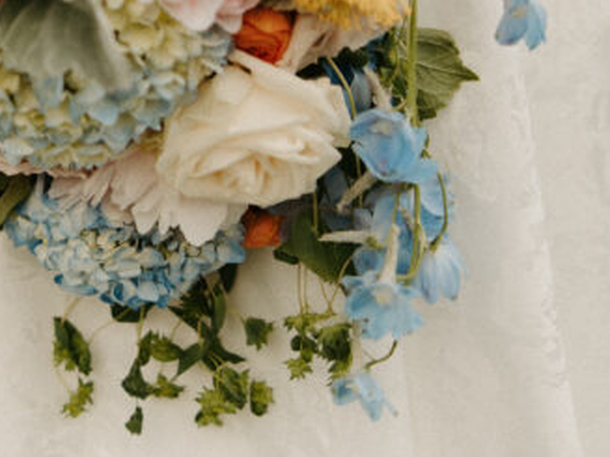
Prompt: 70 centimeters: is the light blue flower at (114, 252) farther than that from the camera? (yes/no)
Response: yes

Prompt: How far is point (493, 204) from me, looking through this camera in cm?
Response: 123.7

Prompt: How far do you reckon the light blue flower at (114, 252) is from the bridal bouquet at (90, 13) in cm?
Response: 17.7

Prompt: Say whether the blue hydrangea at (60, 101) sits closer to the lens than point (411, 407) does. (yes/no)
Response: yes

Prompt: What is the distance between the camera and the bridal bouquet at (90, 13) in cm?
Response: 102.9

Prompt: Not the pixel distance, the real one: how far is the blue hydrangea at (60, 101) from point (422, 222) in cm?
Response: 21.1

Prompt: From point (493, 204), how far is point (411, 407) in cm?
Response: 13.1

